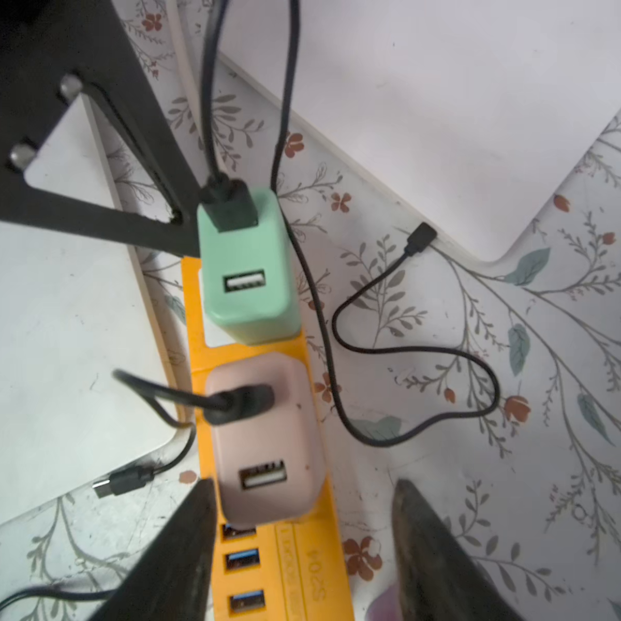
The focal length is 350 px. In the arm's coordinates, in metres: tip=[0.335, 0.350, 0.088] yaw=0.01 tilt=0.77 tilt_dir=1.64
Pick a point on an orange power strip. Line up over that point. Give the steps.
Orange power strip: at (284, 570)
Where the gripper would land: (306, 502)
Gap right in the picture ≈ -0.009 m
Gap up in the picture ≈ -0.028 m
Picture right, in the arm's axes = (cos(yaw), sin(yaw)) = (cos(0.01), sin(0.01)) = (1.000, 0.010)
Picture up, in the arm's axes = (-sin(yaw), cos(yaw)) = (-0.010, 1.000)
Move = gap right × picture right + gap up × picture up = -0.009 × (1.000, 0.010) + (-0.028) × (-0.010, 1.000) = (-0.009, -0.028) m
Target = tip + move = (0.335, 0.350) + (-0.009, -0.028) = (0.326, 0.322) m
Length of the move = √((-0.009)² + (-0.028)²) = 0.029 m
Lined up already (within 0.02 m)? 0.029 ≥ 0.02, so no
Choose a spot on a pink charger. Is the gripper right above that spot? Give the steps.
Pink charger: at (262, 445)
Where the gripper would land: (306, 502)
Gap right in the picture ≈ -0.011 m
Gap up in the picture ≈ 0.014 m
Picture right, in the arm's axes = (cos(yaw), sin(yaw)) = (cos(0.01), sin(0.01)) = (1.000, 0.010)
Picture up, in the arm's axes = (-sin(yaw), cos(yaw)) = (-0.010, 1.000)
Move = gap right × picture right + gap up × picture up = -0.011 × (1.000, 0.010) + 0.014 × (-0.010, 1.000) = (-0.011, 0.014) m
Target = tip + move = (0.335, 0.350) + (-0.011, 0.014) = (0.324, 0.364) m
Length of the move = √((-0.011)² + 0.014²) = 0.018 m
Lined up (within 0.02 m)? 0.018 < 0.02, so yes
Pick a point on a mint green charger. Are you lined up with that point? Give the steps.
Mint green charger: at (247, 269)
Where the gripper would land: (306, 502)
Gap right in the picture ≈ -0.017 m
Gap up in the picture ≈ 0.059 m
Picture right, in the arm's axes = (cos(yaw), sin(yaw)) = (cos(0.01), sin(0.01)) = (1.000, 0.010)
Picture up, in the arm's axes = (-sin(yaw), cos(yaw)) = (-0.010, 1.000)
Move = gap right × picture right + gap up × picture up = -0.017 × (1.000, 0.010) + 0.059 × (-0.010, 1.000) = (-0.018, 0.059) m
Target = tip + move = (0.335, 0.350) + (-0.018, 0.059) = (0.317, 0.409) m
Length of the move = √((-0.018)² + 0.059²) = 0.062 m
Lined up (within 0.02 m)? 0.062 ≥ 0.02, so no
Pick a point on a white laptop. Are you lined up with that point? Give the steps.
White laptop: at (456, 107)
Where the gripper would land: (306, 502)
Gap right in the picture ≈ 0.077 m
Gap up in the picture ≈ 0.169 m
Picture right, in the arm's axes = (cos(yaw), sin(yaw)) = (cos(0.01), sin(0.01)) = (1.000, 0.010)
Picture up, in the arm's axes = (-sin(yaw), cos(yaw)) = (-0.010, 1.000)
Move = gap right × picture right + gap up × picture up = 0.077 × (1.000, 0.010) + 0.169 × (-0.010, 1.000) = (0.075, 0.170) m
Target = tip + move = (0.335, 0.350) + (0.075, 0.170) = (0.410, 0.520) m
Length of the move = √(0.075² + 0.170²) = 0.186 m
Lined up (within 0.02 m)? 0.186 ≥ 0.02, so no
